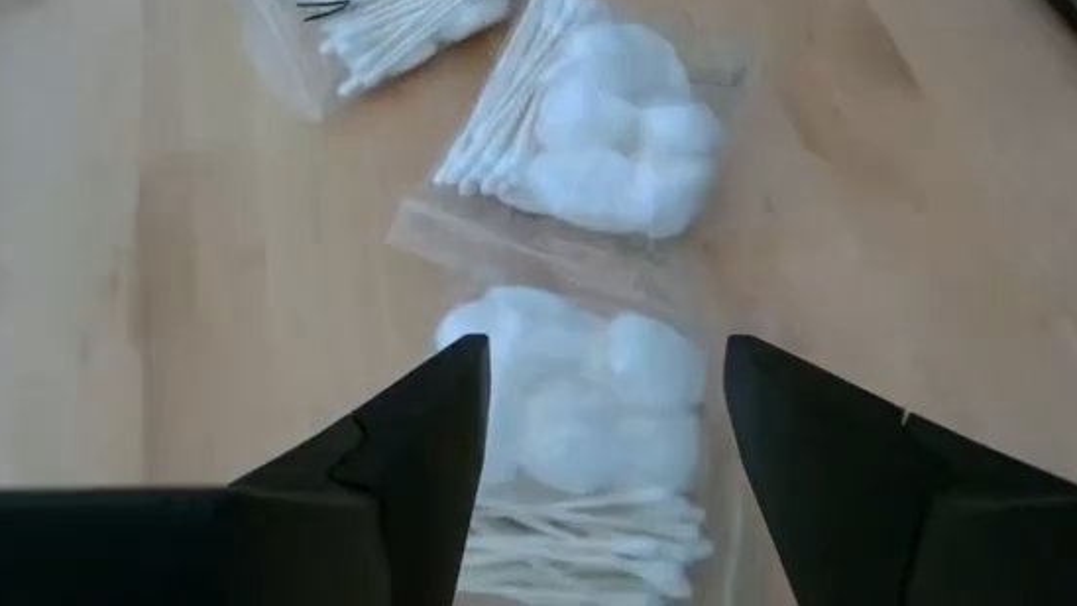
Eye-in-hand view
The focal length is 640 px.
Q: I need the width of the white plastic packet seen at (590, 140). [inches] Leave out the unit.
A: 3.2
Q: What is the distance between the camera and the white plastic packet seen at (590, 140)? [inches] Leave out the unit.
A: 7.6
